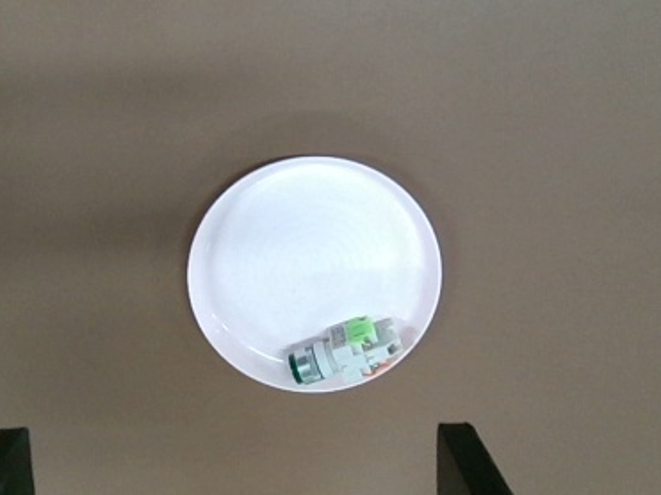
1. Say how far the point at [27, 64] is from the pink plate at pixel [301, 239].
about 23.1 centimetres
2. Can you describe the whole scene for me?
A round, pale plate sits on a plain brown surface, with a small electrical-looking part resting near its rim. The part has a metallic collar, a white body and a bright green piece. Two dark gripper fingers poke in at the bottom of the view.
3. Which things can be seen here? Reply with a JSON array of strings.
["round plate", "small electrical-looking component", "brown surface", "dark gripper fingers"]
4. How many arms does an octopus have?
Eight
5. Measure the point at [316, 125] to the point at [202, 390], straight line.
about 23.1 centimetres
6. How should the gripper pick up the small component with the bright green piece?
Gently, by its sides
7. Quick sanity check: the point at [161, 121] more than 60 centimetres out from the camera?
no
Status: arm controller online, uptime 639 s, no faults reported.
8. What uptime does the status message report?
639 s
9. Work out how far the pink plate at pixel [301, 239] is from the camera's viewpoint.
about 51.0 centimetres
